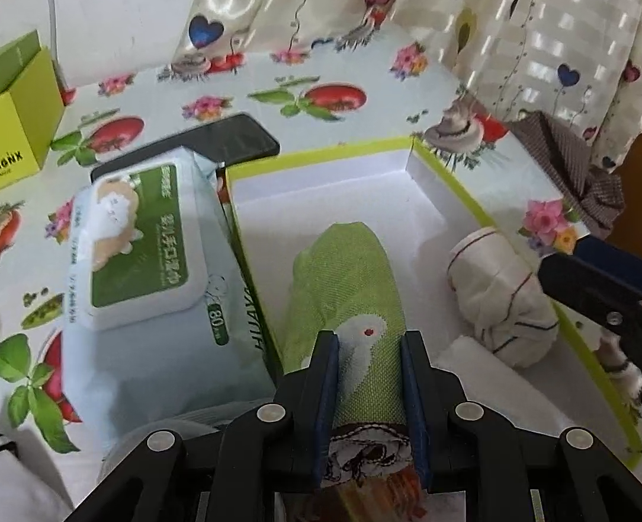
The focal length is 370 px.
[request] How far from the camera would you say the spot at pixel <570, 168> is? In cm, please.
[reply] about 47.5 cm
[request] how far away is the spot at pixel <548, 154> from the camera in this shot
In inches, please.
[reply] about 19.7 in
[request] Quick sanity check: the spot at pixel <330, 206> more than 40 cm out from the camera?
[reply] no
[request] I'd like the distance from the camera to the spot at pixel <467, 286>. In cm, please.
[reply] about 19.1 cm
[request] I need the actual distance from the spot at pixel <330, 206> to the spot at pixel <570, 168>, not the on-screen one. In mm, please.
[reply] about 457 mm
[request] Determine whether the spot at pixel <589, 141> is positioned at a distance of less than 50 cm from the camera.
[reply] no
